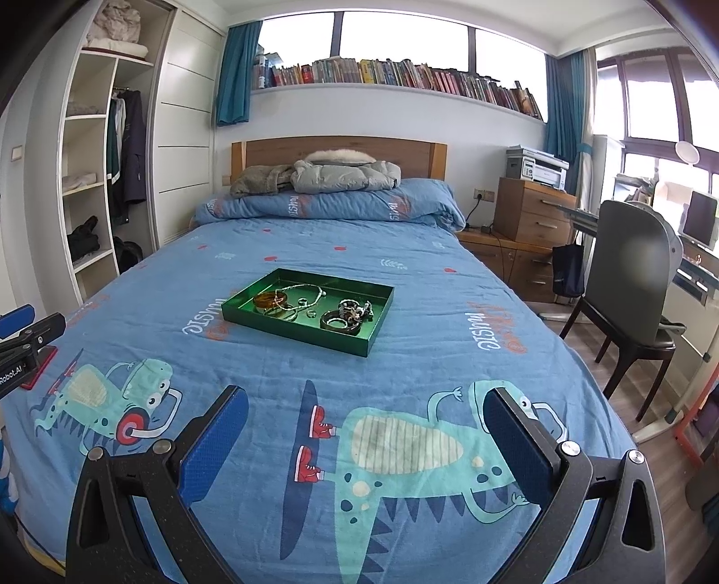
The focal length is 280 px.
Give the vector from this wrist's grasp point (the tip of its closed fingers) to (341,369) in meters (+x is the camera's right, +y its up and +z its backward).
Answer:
(-0.038, -0.058, -0.282)

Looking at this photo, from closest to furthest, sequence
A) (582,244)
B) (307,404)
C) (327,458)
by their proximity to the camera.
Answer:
(327,458) → (307,404) → (582,244)

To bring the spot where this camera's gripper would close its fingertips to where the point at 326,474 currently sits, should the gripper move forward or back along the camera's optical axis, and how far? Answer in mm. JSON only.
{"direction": "forward", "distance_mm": 132}

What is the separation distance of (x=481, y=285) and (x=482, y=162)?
59.49 inches

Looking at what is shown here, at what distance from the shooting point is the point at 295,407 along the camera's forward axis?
33.7cm

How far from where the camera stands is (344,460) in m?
0.280

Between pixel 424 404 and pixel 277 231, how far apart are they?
1.059 meters

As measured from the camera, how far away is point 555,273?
1.525 metres

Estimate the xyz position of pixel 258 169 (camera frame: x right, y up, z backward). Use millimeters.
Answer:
(-651, 832, -1440)

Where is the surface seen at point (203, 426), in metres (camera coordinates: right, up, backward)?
(-0.055, -0.041, -0.076)

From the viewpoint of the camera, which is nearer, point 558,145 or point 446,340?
point 446,340

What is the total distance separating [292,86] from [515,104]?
1702 millimetres

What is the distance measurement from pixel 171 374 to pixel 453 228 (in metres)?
1.513

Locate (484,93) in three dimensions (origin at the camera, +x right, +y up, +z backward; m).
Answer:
(0.898, 1.619, -1.492)

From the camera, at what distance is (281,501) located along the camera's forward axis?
0.226 m

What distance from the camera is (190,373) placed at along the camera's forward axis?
1.210 feet

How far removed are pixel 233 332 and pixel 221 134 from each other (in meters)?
2.038

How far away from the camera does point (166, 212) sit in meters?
1.356

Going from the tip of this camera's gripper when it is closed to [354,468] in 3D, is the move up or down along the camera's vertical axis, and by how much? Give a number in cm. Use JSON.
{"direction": "down", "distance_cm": 14.4}

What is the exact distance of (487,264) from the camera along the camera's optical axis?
1.689 metres

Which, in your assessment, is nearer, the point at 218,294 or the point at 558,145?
the point at 218,294

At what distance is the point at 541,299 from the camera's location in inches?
70.90

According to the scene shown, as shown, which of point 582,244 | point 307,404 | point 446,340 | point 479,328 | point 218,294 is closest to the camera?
point 307,404

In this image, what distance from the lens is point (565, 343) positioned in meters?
0.513

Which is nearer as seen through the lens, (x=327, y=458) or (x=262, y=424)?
(x=327, y=458)

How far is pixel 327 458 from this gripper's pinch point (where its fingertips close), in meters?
0.208

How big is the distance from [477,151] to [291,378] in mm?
2054
